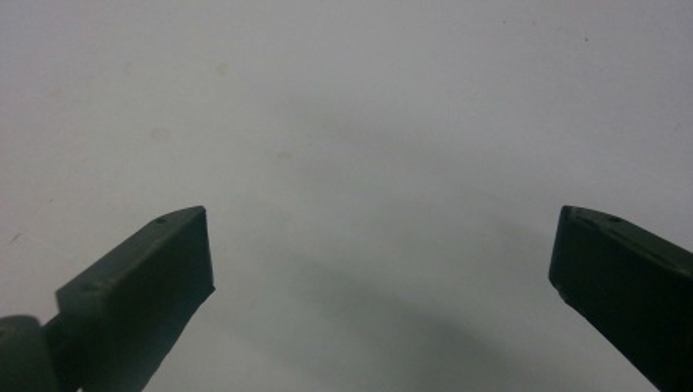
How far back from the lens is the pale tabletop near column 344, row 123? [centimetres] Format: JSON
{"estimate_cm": 15.9}
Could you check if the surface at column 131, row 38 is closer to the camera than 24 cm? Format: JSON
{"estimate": true}
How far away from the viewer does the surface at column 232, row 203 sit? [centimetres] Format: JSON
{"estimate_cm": 14.6}
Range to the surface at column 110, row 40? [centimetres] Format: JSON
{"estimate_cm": 18.2}
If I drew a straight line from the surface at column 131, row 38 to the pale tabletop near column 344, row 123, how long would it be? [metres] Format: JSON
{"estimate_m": 0.122}
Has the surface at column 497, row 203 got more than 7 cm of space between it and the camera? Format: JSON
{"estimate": true}
